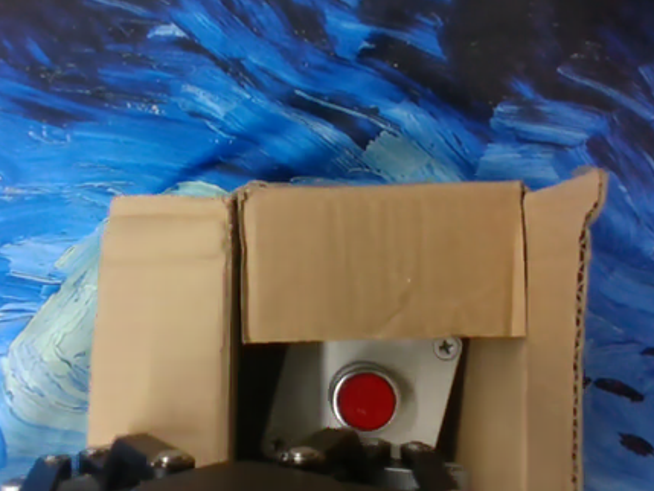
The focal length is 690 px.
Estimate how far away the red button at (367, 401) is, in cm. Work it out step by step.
Physical span ≈ 2.4 cm
Opposite edges: (337, 401), (395, 401)
Span in pixels = 395 - 337 = 58 px
Distance = focal length × physical span / span in pixels = 690 × 2.4 / 58 = 28.6 cm
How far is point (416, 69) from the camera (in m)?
0.387
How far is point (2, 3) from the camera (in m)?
0.383
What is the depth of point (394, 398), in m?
0.289
